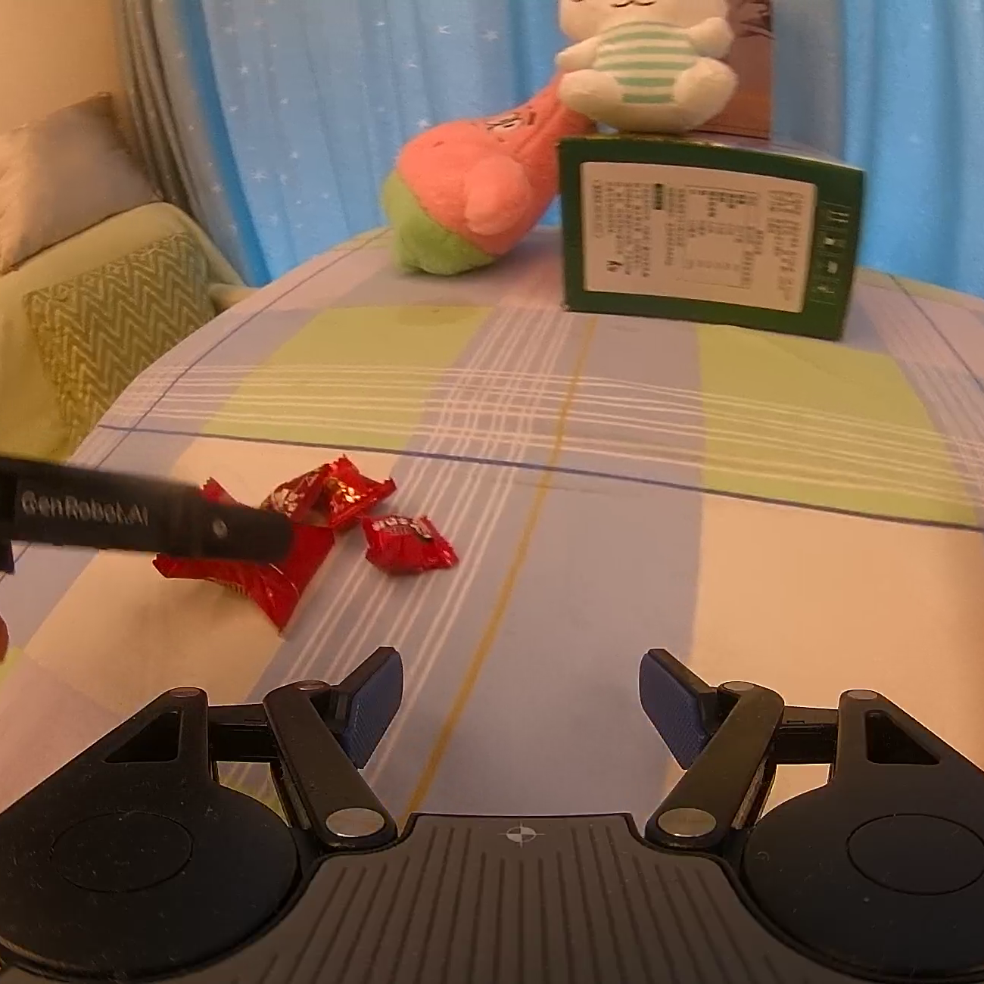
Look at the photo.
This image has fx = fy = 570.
- Estimate the small red candy @ (401, 544)'s real width, not how big it looks in the image.
1) 22 millimeters 2) 64 millimeters 3) 107 millimeters 4) 38 millimeters
- 1) 22 millimeters
- distance camera the small red candy @ (401, 544)
1) 122 millimeters 2) 395 millimeters 3) 220 millimeters 4) 711 millimeters
- 3) 220 millimeters
- Say the depth of the plush rabbit @ (645, 70).
1) 279 millimeters 2) 141 millimeters
- 1) 279 millimeters
- How long is the small red candy @ (401, 544) physically?
1) 133 millimeters 2) 83 millimeters 3) 32 millimeters 4) 52 millimeters
- 3) 32 millimeters
